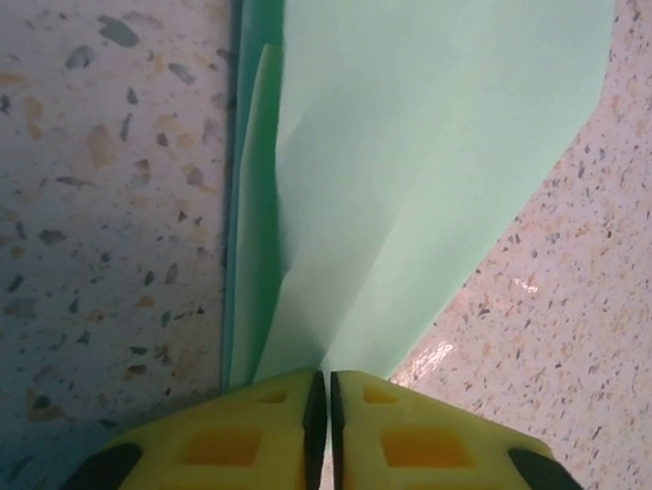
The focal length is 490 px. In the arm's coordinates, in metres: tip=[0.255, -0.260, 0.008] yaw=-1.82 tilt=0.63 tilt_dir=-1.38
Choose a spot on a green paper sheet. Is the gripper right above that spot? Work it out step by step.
Green paper sheet: at (447, 34)
Where the gripper would land: (319, 391)
Error right in the picture ≈ 0.028 m
Error up in the picture ≈ 0.066 m
Picture right, in the arm's axes = (cos(yaw), sin(yaw)) = (cos(-1.82), sin(-1.82)) = (-0.247, -0.969)
Picture up, in the arm's axes = (-sin(yaw), cos(yaw)) = (0.969, -0.247)
Move = error right · picture right + error up · picture up = 0.028 · (-0.247, -0.969) + 0.066 · (0.969, -0.247) = (0.057, -0.043) m
Goal = tip + move = (0.255, -0.260) + (0.057, -0.043) = (0.312, -0.303) m
Distance to move = √(0.057² + (-0.043)²) = 0.071 m
Lined up (within 0.02 m)? 0.071 ≥ 0.02, so no
